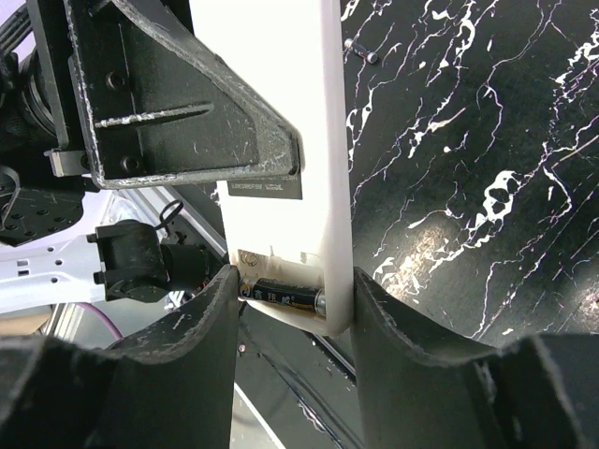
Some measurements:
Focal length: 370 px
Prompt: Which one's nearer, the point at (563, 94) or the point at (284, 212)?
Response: point at (284, 212)

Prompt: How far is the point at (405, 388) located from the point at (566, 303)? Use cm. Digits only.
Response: 27.0

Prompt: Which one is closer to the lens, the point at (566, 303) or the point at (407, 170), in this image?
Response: point at (566, 303)

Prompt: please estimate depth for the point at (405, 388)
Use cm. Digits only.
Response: 6.9

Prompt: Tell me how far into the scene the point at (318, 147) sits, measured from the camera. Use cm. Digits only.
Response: 10.5

